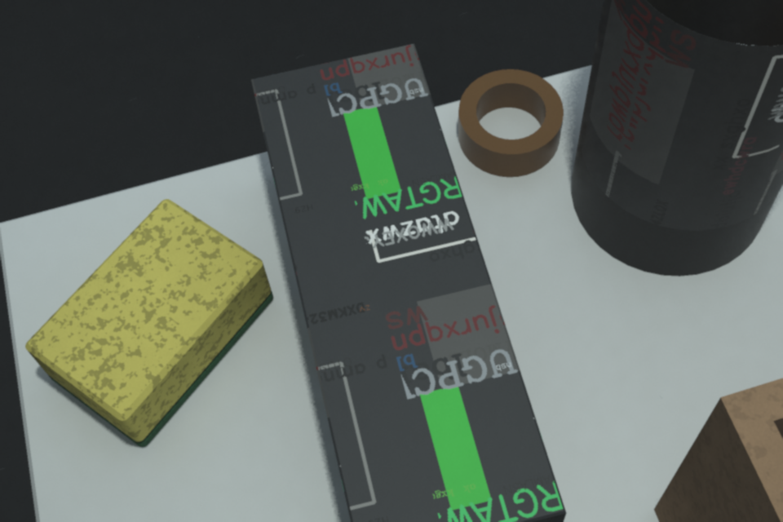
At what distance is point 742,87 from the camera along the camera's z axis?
359mm

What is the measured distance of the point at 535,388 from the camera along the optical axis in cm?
45.4

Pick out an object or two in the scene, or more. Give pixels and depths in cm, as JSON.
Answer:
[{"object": "sponge", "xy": [152, 320], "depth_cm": 43.9}]

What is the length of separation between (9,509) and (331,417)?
853mm

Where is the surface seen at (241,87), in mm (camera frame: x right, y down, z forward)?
(-189, -218, 1366)

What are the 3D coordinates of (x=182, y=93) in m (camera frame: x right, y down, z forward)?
(-0.263, -0.211, 1.366)

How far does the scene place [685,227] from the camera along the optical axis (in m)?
0.440

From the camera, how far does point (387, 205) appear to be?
0.418m

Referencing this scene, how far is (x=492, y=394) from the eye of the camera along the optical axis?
379 mm

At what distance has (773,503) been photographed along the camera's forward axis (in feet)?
1.007

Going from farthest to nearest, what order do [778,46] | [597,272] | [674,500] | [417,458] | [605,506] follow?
[597,272] → [605,506] → [674,500] → [417,458] → [778,46]

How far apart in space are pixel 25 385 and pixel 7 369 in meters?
0.778

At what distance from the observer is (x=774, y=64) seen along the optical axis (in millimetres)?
349

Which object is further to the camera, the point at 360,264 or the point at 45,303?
the point at 45,303

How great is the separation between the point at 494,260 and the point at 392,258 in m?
0.090

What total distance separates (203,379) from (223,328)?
1.04 inches

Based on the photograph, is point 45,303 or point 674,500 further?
point 45,303

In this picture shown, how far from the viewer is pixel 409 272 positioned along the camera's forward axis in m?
0.404
